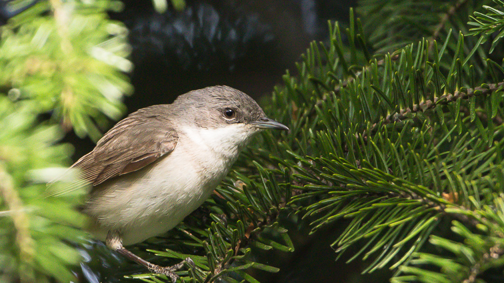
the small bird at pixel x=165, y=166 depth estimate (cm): 17
